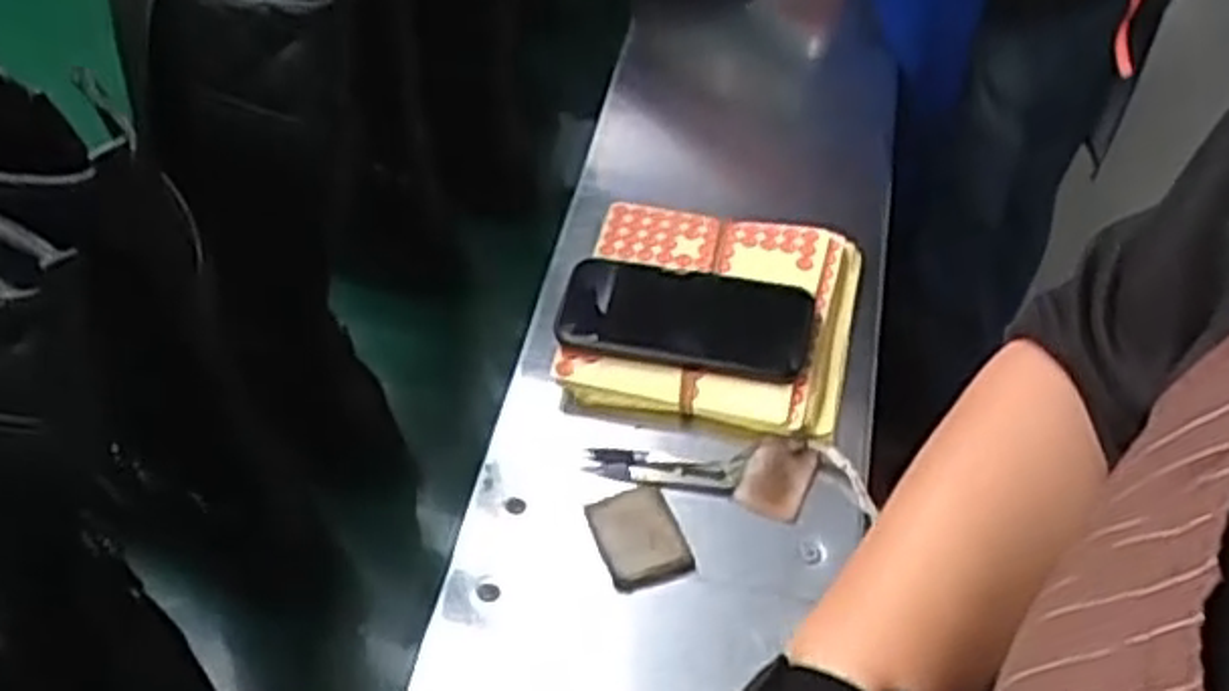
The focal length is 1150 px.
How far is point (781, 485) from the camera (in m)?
0.729
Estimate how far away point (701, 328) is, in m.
0.797
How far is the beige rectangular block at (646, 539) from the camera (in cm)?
71.8
